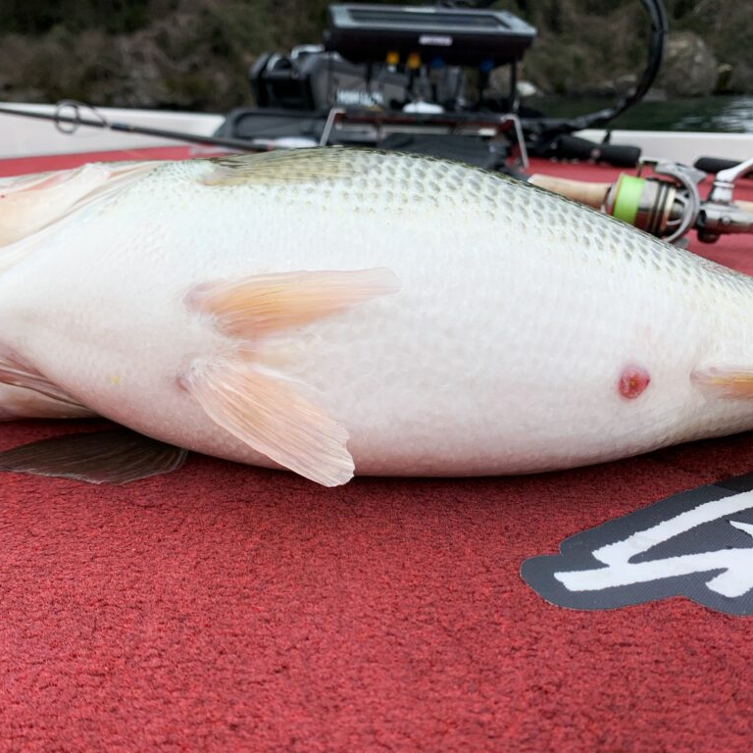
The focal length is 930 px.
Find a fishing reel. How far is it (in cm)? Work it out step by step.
Position in the image: (658, 199)
Edges: (601, 203), (698, 197)
Size in the image = sqrt((698 - 601)^2 + (203 - 197)^2) = 97 px
True size ≈ 6.5 cm
Distance = focal length * true size / size in the image = 930 * 6.5 / 97 = 62.3 cm
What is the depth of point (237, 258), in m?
0.368
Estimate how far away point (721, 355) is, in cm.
38.5
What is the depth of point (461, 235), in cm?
36.9
